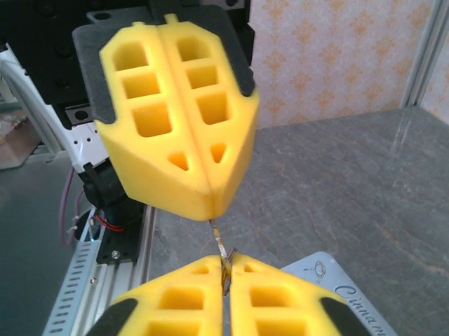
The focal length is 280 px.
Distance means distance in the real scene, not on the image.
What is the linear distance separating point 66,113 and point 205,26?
8.5 cm

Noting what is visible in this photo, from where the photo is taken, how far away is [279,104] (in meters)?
0.770

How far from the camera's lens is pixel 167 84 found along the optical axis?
3.30 inches

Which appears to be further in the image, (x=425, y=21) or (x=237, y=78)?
(x=425, y=21)

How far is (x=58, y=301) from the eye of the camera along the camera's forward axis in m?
0.415

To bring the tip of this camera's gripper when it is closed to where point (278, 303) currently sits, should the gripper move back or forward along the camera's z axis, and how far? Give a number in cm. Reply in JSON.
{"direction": "back", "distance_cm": 2.0}

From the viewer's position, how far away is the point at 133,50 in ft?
0.291

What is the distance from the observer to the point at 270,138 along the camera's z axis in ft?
2.288

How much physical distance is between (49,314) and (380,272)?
491mm

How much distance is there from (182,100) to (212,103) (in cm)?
1.0

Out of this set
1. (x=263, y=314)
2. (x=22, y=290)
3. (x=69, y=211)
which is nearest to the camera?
(x=263, y=314)

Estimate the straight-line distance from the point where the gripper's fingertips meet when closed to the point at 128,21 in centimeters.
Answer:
9.2

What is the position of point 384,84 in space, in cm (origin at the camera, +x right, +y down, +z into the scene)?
(44.2, -23.0, 76.7)

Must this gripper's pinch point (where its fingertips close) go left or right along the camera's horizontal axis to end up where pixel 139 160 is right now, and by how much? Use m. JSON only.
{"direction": "left", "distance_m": 0.025}

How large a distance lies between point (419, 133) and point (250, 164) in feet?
1.359

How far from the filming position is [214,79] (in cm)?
9.3

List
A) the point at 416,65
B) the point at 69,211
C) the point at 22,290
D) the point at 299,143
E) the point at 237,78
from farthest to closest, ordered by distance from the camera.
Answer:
the point at 416,65 → the point at 299,143 → the point at 69,211 → the point at 22,290 → the point at 237,78

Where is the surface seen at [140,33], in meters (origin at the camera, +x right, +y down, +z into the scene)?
(-0.028, -0.043, 0.089)

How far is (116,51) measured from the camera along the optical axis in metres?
0.086

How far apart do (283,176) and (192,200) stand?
519mm

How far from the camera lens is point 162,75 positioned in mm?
85

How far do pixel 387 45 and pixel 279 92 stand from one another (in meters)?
0.298

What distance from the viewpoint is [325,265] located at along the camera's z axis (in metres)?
0.334

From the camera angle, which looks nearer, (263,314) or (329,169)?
(263,314)

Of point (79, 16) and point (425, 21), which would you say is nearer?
point (79, 16)

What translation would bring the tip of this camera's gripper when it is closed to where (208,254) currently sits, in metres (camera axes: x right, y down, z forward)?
(-0.031, 0.111, 0.360)

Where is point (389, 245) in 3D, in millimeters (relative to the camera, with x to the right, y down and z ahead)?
(256, 126, 428)
